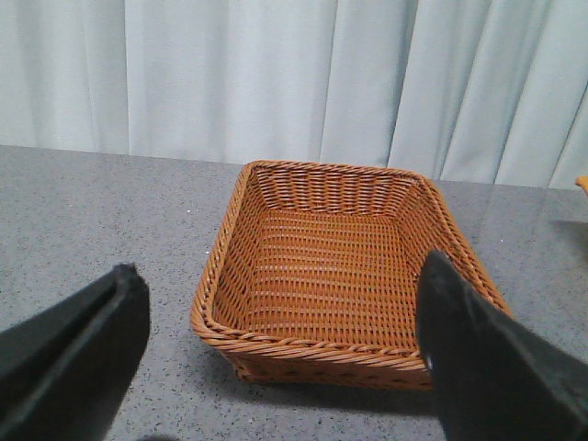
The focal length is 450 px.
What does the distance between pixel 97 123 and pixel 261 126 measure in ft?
0.86

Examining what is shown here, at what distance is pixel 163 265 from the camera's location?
0.48 meters

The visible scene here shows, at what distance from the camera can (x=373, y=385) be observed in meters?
0.35

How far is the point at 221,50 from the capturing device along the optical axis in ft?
2.24

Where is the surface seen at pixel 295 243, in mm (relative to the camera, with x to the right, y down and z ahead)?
(1, 50, 527)

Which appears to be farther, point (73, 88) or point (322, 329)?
point (73, 88)

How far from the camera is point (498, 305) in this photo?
0.36 m

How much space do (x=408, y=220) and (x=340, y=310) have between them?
7.35 inches

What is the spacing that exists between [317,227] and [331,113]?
234 mm

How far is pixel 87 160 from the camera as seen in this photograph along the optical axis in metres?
0.72

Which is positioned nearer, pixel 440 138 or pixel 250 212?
pixel 250 212

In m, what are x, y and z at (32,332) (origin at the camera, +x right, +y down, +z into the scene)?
(-0.042, 0.021, 0.072)

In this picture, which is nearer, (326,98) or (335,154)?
(326,98)

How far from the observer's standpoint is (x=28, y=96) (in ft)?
2.33

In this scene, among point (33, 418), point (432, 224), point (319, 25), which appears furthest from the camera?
point (319, 25)

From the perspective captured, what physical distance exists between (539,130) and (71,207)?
0.71 meters

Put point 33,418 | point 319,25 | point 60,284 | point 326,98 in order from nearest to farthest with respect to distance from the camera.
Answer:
point 33,418 → point 60,284 → point 319,25 → point 326,98

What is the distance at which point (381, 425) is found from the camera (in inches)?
12.97

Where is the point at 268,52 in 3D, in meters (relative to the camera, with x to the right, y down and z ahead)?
(-0.040, -0.224, 0.687)

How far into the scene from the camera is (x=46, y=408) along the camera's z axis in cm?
6.8

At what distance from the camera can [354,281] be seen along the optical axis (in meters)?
0.47

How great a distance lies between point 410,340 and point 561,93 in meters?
0.53

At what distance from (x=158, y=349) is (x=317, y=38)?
1.606 ft
